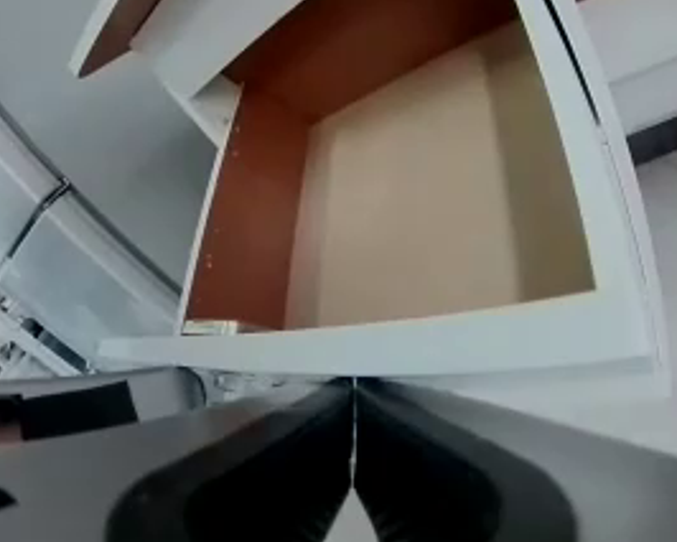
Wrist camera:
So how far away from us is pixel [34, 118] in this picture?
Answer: Depth: 0.421 m.
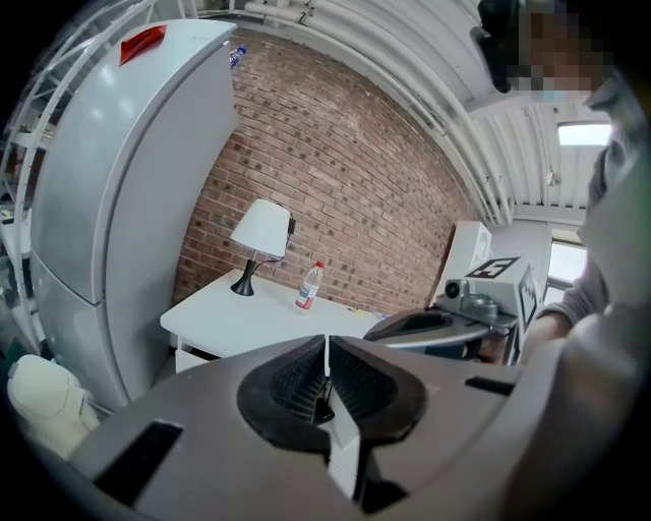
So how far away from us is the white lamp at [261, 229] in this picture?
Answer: Depth: 0.486 m.
